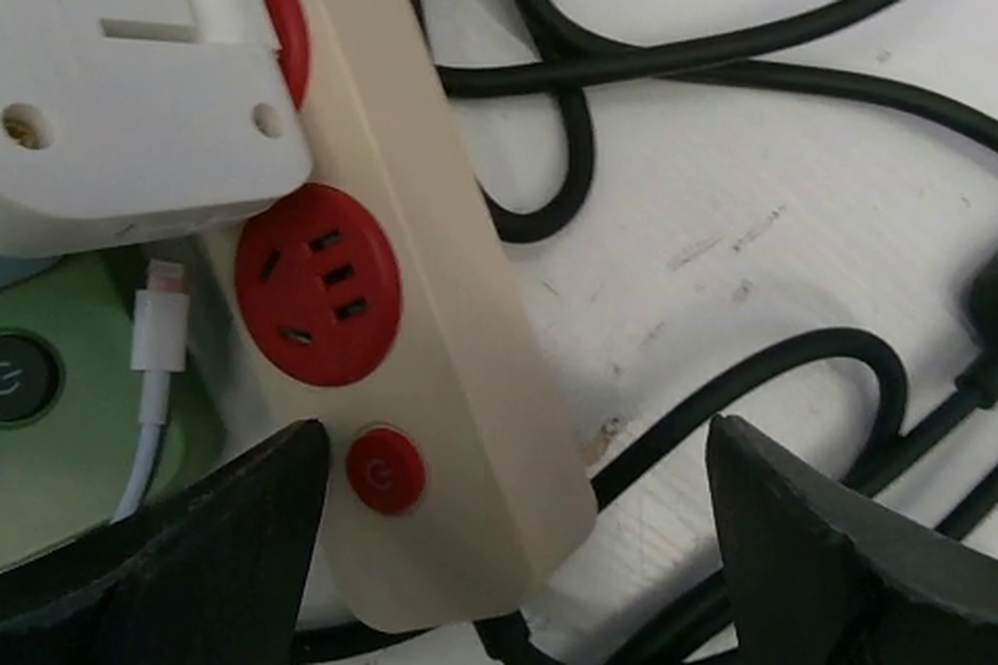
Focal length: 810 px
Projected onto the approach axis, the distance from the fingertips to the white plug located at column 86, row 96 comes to 0.7 cm.
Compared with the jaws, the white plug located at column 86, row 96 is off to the left.
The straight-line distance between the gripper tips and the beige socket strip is 1.6 cm.
